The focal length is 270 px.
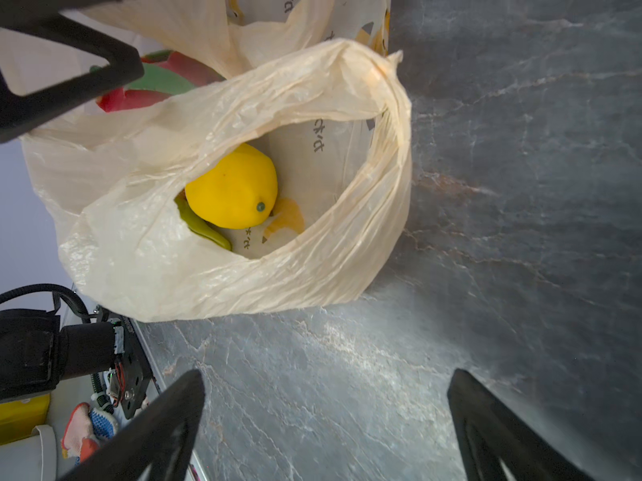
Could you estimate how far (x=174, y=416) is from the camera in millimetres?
80

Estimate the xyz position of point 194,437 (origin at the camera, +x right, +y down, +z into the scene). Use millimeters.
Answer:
(-42, 62, 93)

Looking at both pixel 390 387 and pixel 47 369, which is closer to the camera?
pixel 390 387

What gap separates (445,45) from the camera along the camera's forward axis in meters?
0.16

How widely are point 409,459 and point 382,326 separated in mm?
65

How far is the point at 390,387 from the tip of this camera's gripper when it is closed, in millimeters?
80

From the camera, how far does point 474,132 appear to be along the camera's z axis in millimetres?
143

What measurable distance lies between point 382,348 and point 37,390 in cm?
39.0

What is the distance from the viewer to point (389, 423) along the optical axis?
0.514 feet

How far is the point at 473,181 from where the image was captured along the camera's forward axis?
14.1 centimetres

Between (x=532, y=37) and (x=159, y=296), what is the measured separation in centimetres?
24.0

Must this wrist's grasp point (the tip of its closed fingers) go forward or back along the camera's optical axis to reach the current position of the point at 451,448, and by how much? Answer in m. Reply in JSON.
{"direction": "forward", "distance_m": 0.041}

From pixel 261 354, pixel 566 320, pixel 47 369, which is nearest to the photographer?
pixel 566 320

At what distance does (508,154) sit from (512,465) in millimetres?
123

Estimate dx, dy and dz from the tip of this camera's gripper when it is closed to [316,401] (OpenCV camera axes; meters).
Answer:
(-0.003, 0.056, 0.093)

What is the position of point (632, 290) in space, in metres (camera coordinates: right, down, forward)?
(0.121, 0.018, 0.104)

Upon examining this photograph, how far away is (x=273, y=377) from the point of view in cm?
21.6

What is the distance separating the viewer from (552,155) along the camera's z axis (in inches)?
4.81

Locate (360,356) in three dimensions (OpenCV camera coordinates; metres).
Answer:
(0.025, 0.068, 0.171)

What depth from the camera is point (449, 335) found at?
14.1 centimetres

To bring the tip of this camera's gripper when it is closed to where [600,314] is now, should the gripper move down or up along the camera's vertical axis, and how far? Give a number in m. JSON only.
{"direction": "up", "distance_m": 0.019}

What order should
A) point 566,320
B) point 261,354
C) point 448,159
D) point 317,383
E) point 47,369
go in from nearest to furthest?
point 566,320
point 448,159
point 317,383
point 261,354
point 47,369

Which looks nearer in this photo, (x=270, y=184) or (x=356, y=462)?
(x=356, y=462)

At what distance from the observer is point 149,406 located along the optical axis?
7.6 centimetres

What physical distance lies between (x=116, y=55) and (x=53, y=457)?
0.71 m

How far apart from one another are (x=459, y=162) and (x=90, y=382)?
1.959 ft

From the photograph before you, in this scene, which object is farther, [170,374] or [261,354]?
[170,374]
